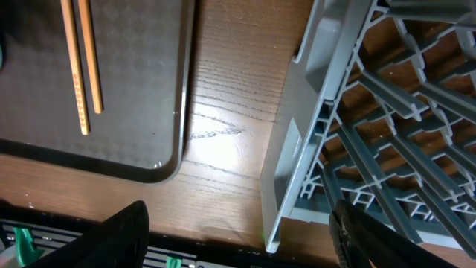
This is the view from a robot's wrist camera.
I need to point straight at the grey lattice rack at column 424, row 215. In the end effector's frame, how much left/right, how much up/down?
0.214 meters to the right, 0.128 meters down.
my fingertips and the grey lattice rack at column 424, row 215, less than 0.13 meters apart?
No.
